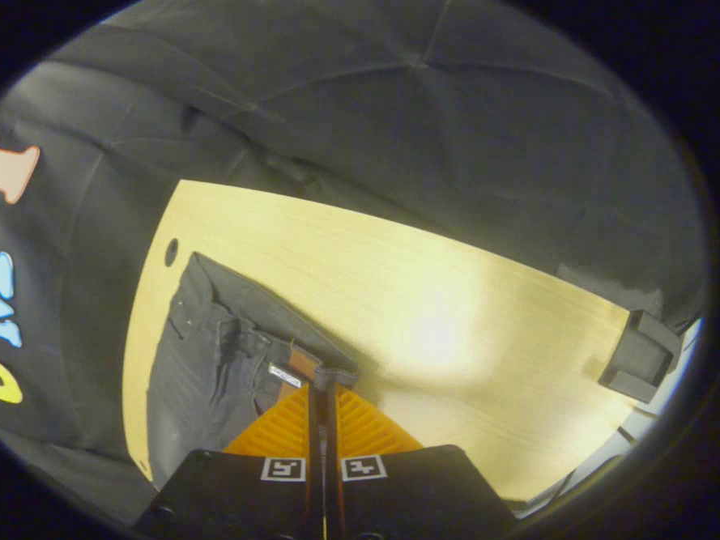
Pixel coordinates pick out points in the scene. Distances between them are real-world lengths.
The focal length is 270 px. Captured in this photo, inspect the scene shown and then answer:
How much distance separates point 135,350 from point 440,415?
1.983 ft

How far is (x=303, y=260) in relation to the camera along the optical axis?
22.9 cm

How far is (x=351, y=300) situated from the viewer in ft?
0.649

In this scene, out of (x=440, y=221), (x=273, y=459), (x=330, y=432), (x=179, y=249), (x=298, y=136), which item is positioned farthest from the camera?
(x=440, y=221)

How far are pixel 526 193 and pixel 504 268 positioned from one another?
0.392 meters

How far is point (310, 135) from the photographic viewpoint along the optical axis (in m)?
0.471

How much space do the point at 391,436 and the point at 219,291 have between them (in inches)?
9.53

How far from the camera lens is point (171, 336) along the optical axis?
0.288 m

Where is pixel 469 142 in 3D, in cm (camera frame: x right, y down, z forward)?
(18.7, -23.5, 35.3)

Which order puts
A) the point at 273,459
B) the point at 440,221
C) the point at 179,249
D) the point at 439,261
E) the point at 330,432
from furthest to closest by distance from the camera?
the point at 440,221, the point at 179,249, the point at 439,261, the point at 330,432, the point at 273,459

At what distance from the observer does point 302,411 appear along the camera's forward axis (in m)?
0.102

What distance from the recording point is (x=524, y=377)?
12.9cm

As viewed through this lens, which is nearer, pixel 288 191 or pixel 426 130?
pixel 426 130

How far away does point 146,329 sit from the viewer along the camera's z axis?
1.194ft

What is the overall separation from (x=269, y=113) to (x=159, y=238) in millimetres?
378

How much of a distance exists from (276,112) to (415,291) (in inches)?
18.59

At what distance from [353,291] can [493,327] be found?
107mm

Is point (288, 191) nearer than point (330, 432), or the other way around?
point (330, 432)

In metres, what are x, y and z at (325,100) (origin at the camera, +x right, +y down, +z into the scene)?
(-0.043, -0.323, 0.347)

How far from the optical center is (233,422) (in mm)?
199

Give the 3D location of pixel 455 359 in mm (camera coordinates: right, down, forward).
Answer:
(64, 65, 153)

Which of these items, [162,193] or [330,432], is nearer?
[330,432]

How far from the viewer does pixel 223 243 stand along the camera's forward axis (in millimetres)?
297
